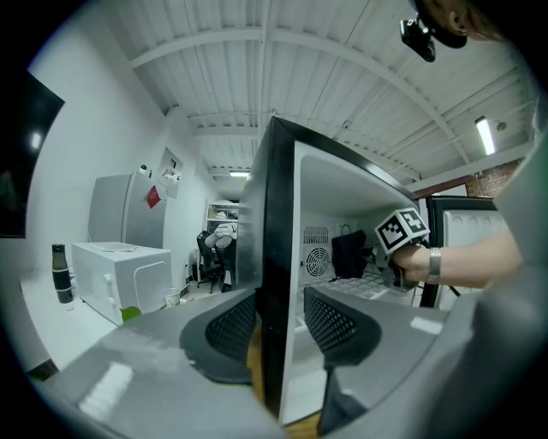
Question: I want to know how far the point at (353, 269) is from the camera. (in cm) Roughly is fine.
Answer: Approx. 32 centimeters

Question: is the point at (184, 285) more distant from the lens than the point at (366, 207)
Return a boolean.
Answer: True

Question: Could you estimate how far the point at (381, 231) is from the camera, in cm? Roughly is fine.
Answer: Approx. 23 centimeters

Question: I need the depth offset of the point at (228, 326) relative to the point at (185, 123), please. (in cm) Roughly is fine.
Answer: Approx. -146 centimeters

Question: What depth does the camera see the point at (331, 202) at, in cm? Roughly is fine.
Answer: Approx. 25 centimeters

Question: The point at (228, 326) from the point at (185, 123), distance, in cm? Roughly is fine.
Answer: Approx. 268 centimeters

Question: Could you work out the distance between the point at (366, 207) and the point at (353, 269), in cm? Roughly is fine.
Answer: Approx. 18 centimeters

